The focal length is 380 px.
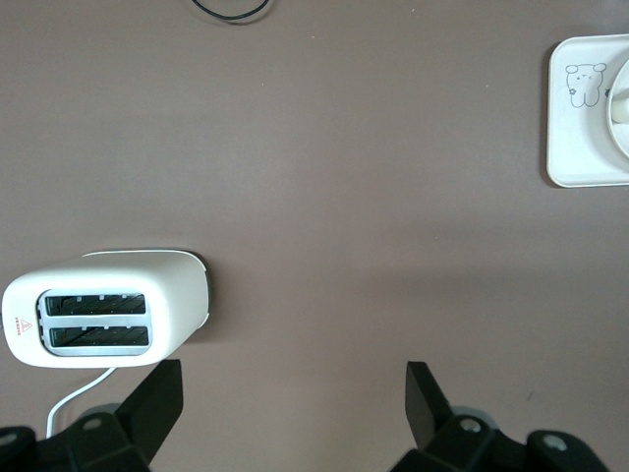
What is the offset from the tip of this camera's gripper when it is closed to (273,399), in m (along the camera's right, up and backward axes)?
(-0.065, -0.211, -0.485)

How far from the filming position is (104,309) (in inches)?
20.15

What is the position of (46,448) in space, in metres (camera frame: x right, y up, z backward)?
(-0.073, -0.056, -0.102)

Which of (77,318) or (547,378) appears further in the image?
(547,378)

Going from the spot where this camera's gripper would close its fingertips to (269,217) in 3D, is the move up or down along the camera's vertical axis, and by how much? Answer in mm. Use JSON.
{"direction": "up", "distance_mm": 98}

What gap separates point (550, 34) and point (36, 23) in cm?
78.6

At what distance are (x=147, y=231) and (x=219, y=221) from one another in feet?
0.396

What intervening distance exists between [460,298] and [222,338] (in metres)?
0.400

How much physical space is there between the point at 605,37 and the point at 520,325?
1.494 ft

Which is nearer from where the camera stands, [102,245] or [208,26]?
[208,26]

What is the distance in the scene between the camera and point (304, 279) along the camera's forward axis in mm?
623

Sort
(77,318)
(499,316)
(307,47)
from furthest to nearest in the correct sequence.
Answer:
1. (499,316)
2. (307,47)
3. (77,318)

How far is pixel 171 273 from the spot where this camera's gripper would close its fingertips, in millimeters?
395

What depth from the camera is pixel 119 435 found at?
10.0 centimetres

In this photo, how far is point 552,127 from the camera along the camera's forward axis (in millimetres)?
578

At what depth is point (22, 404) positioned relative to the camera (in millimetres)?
664

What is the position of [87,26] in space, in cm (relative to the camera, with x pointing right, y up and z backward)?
(-35.5, 33.1, -58.4)

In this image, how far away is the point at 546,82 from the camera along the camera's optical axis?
57.6 centimetres

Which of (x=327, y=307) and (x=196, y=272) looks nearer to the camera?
(x=196, y=272)

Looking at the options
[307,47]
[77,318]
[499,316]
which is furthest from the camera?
[499,316]

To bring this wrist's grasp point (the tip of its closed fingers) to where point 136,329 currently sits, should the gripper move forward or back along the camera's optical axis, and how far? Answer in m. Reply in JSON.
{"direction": "forward", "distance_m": 0.345}

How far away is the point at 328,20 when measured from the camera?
1.884 feet

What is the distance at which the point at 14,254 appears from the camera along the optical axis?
0.631 meters

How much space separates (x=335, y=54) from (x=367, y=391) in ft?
1.795

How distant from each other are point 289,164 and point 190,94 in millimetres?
189

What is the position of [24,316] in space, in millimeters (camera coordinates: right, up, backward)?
(-378, -98, -486)

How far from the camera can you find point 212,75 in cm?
58.8
